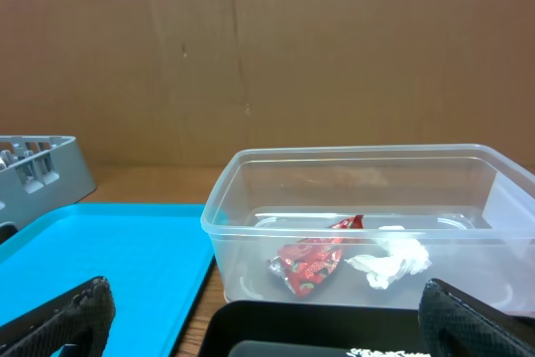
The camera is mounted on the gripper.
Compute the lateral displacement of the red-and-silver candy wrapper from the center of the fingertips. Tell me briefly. Something like 0.035 m to the right.
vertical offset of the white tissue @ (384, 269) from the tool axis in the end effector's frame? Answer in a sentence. Go 0.114 m down.
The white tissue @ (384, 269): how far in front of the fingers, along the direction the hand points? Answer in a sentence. I'd say 0.146 m.
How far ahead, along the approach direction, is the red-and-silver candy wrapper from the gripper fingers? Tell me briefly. Approximately 0.153 m.
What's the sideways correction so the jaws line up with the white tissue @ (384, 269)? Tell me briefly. 0.102 m to the right or so.
